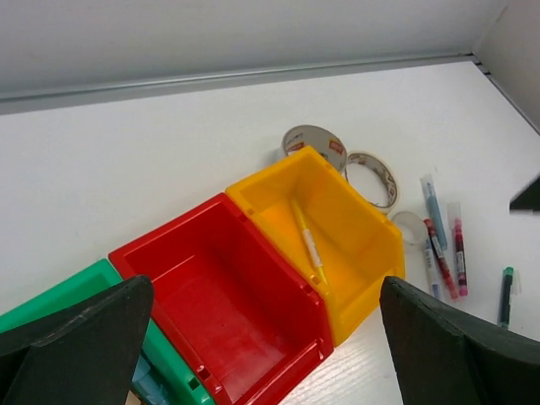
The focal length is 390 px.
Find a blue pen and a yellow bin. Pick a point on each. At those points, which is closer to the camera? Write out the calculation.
Blue pen: at (151, 388), depth ≈ 32.2 cm
Yellow bin: at (359, 241), depth ≈ 42.1 cm
Depths: 32.2 < 42.1
Closer: blue pen
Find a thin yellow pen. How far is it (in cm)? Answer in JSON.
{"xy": [314, 256], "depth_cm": 43.3}
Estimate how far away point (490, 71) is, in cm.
81.6
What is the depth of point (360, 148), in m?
0.55
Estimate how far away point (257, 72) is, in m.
0.60
